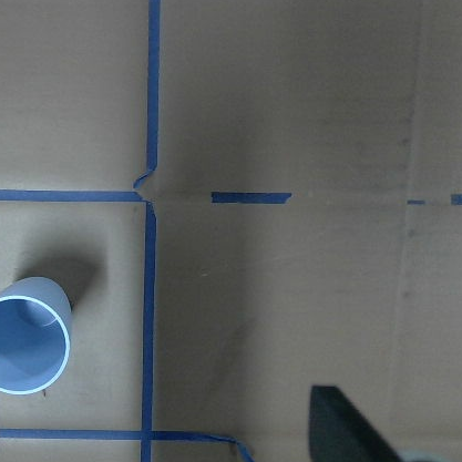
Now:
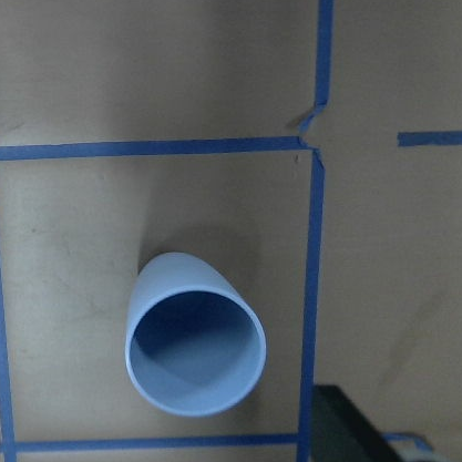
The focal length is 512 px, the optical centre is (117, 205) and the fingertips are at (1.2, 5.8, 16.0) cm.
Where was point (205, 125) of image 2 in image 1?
[65, 180]
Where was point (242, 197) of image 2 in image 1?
[93, 236]
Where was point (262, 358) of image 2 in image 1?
[67, 353]
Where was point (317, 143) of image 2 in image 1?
[150, 197]
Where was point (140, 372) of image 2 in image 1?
out of view
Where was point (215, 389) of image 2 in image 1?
[39, 377]
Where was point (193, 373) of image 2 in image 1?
[28, 365]
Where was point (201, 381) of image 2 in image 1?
[32, 371]
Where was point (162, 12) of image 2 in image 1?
[31, 96]
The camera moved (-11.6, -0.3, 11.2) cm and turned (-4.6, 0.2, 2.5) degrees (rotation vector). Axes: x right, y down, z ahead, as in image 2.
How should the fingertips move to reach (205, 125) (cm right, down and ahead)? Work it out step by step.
Same point in image 1: (65, 180)
Lens distortion: small
Corrected for the turn = (65, 180) rotated by (4.6, -0.2, -2.5) degrees = (61, 141)
Shift in x = 61 − 205 = -144 px
Pixels from centre = 61 − 117 = -56 px
Depth = (focal length × move right − pixels from centre × move ahead) / shift = (512 × (-11.6) − (-56) × 11.2) / (-144) = (-5939.2 − (-627.2)) / (-144) = -5312 / (-144) = 36.9 cm
Right of the camera = (x − centre x) × depth / focal length = (205 − 117) × 36.9 / 512 = 6.3 cm
Down from the camera = (y − centre y) × depth / focal length = (125 − 205) × 36.9 / 512 = -5.8 cm
From the fingertips = (right, down, depth) − fingertips = (6.3, -5.8, 36.9) − (1.2, 5.8, 16.0) = (5.1, -11.6, 20.9) cm
Between the fingers? no
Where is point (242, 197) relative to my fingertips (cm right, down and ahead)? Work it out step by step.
Same point in image 1: (93, 236)
Lens distortion: small
Corrected for the turn = (93, 236) rotated by (4.6, -0.2, -2.5) degrees = (92, 196)
Shift in x = 92 − 242 = -150 px
Pixels from centre = 92 − 117 = -25 px
Depth = (focal length × move right − pixels from centre × move ahead) / shift = (512 × (-11.6) − (-25) × 11.2) / (-150) = (-5939.2 − (-280)) / (-150) = -5659.2 / (-150) = 37.7 cm
Right of the camera = (x − centre x) × depth / focal length = (242 − 117) × 37.7 / 512 = 9.2 cm
Down from the camera = (y − centre y) × depth / focal length = (197 − 205) × 37.7 / 512 = -0.6 cm
From the fingertips = (right, down, depth) − fingertips = (9.2, -0.6, 37.7) − (1.2, 5.8, 16.0) = (8.0, -6.4, 21.7) cm
Between the fingers? no
